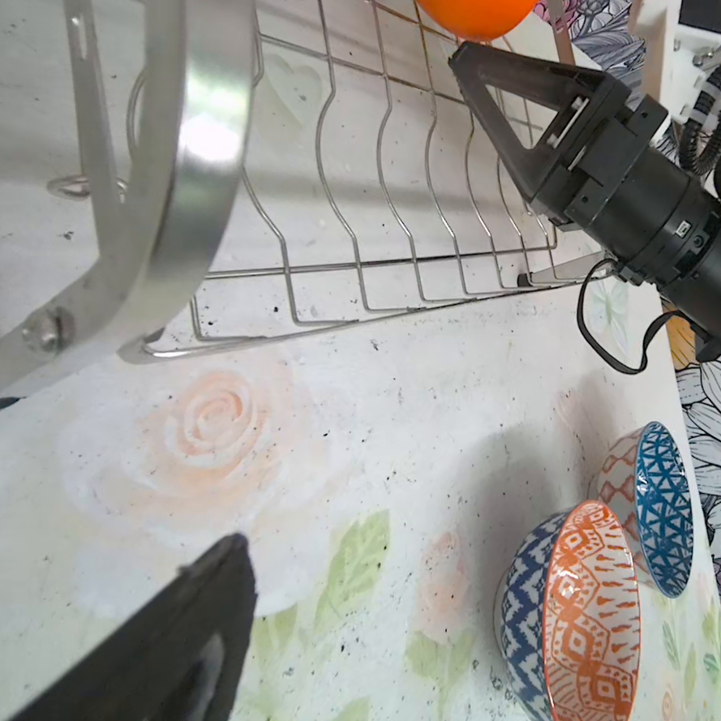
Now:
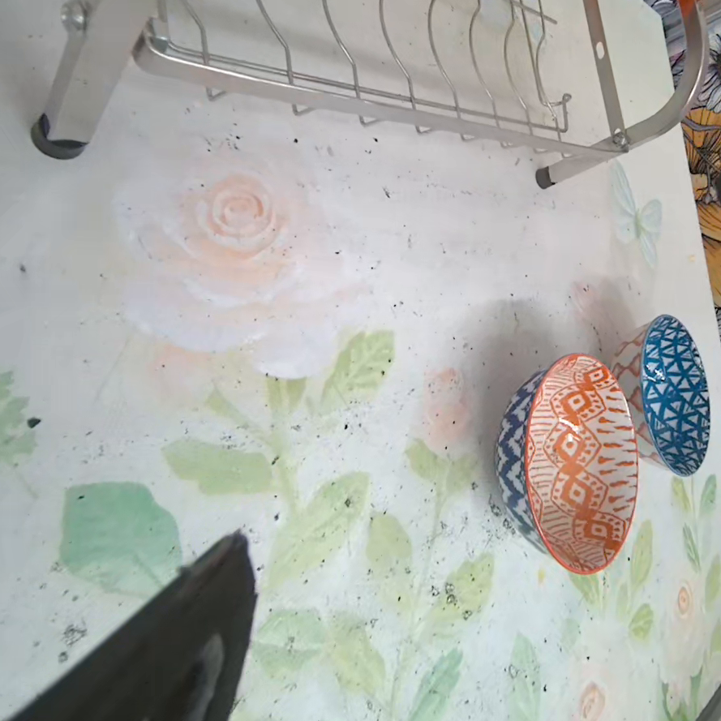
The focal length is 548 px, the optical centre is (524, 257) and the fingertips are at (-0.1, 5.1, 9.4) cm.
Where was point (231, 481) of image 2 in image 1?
out of view
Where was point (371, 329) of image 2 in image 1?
[364, 516]
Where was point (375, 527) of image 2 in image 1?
out of view
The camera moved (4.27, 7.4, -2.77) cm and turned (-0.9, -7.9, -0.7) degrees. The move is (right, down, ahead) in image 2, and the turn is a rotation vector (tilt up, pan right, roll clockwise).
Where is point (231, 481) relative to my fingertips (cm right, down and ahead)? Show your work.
In image 1: out of view, so can't triangulate
Depth ≈ 23.2 cm
Right of the camera ≈ -12.4 cm
Down from the camera ≈ 8.9 cm
From the fingertips = (right, down, depth) - fingertips = (-12.4, 8.9, 23.2) - (-0.1, 5.1, 9.4) = (-12.3, 3.8, 13.8) cm
Is that point where the fingertips would close? no
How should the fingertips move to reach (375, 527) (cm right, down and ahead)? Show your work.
In image 1: out of view, so can't triangulate
Depth ≈ 27.7 cm
Right of the camera ≈ -7.6 cm
Down from the camera ≈ 12.8 cm
From the fingertips = (right, down, depth) - fingertips = (-7.6, 12.8, 27.7) - (-0.1, 5.1, 9.4) = (-7.5, 7.7, 18.3) cm
Is that point where the fingertips would close? no
